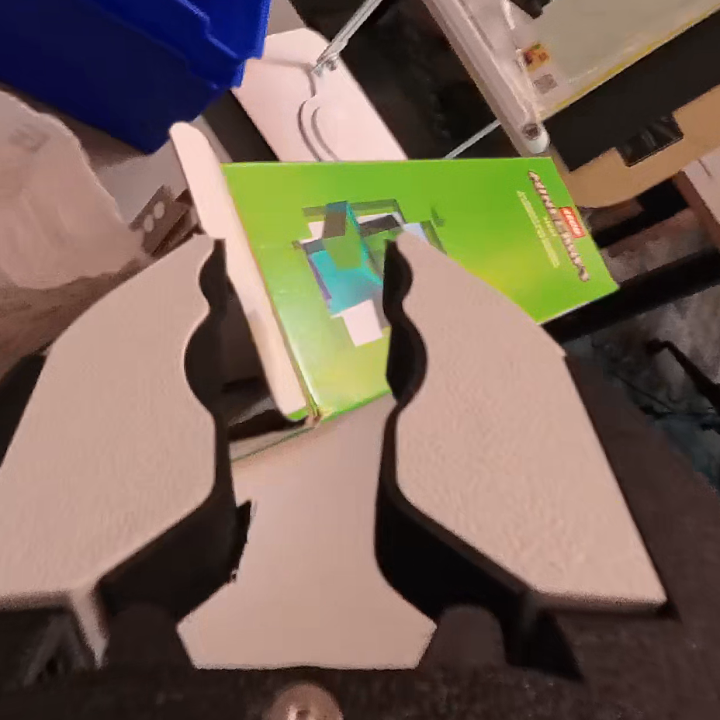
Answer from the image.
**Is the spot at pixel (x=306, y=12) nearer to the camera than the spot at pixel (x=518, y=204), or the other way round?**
The spot at pixel (x=518, y=204).

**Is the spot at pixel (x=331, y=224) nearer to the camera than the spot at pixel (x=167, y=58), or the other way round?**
The spot at pixel (x=331, y=224).

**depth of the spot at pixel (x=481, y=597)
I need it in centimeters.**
About 7.1 cm.

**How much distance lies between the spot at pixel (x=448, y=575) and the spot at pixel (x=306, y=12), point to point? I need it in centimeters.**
About 211.4 cm.

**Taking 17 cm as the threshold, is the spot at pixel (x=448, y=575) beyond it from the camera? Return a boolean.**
False

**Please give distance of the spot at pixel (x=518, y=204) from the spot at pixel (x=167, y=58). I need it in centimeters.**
About 21.3 cm.

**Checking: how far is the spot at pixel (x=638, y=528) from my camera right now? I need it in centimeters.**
About 7.5 cm.

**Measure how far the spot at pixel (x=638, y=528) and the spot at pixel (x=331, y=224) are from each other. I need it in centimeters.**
About 17.1 cm.

